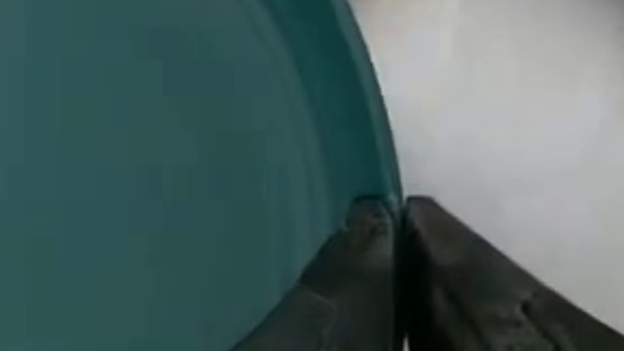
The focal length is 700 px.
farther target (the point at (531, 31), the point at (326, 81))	the point at (531, 31)
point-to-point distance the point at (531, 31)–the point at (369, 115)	14.0 centimeters
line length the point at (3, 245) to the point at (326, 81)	7.3 centimeters
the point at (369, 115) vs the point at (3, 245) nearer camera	the point at (369, 115)
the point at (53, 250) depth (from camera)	14.2 centimeters
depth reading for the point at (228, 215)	13.5 centimeters
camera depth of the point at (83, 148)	14.0 centimeters
